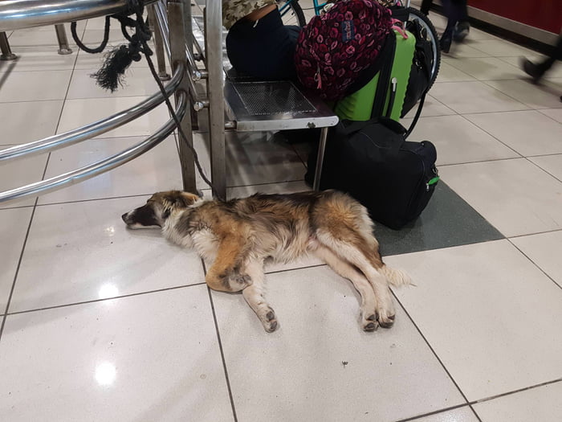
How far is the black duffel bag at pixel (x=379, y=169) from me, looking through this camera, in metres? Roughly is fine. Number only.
1.8
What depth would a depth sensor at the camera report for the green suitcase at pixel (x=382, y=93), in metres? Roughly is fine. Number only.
1.9
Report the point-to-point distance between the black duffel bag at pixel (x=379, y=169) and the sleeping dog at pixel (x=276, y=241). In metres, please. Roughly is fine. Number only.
0.4
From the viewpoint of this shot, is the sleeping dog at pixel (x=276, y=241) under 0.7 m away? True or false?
false
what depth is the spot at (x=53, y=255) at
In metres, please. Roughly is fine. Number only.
1.7
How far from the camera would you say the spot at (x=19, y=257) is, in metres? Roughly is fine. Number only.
1.7
